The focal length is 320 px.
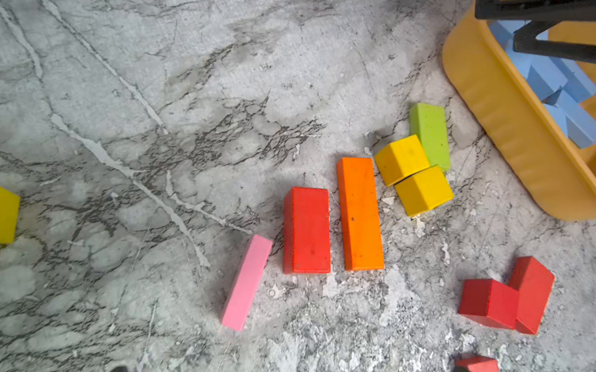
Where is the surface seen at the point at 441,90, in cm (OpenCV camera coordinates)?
(14.4, -8.9, 33.5)

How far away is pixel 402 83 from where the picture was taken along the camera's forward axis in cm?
32.3

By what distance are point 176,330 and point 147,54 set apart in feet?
0.660

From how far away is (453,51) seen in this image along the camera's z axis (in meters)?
0.315

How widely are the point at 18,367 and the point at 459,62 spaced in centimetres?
40.6

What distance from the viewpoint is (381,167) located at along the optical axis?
11.15 inches

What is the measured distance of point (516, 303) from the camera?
25.8 cm

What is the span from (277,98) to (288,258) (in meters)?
0.131

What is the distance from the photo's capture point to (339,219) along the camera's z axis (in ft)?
0.872

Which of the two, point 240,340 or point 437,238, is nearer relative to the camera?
point 240,340

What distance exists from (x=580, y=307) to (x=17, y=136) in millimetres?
495

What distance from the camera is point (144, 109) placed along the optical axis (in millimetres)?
243

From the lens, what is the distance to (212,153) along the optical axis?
0.250 m

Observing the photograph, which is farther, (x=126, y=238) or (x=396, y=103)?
(x=396, y=103)

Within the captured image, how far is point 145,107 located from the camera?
244mm

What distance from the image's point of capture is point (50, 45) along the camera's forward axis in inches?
9.27

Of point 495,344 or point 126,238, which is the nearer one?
point 126,238

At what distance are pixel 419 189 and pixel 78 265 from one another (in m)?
0.255

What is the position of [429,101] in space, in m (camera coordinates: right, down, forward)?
(0.130, -0.077, 0.327)

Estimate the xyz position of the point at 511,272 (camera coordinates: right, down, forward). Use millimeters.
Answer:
(195, 75, 300)
